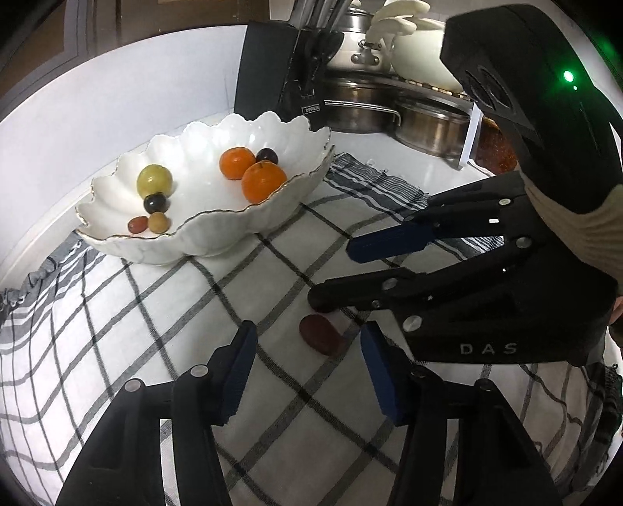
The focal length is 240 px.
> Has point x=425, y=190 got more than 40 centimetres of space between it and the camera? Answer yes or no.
No
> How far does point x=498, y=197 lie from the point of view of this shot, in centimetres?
9.7 centimetres
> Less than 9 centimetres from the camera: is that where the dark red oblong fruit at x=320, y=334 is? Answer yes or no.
No
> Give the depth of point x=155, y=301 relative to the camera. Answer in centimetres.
16.7 centimetres
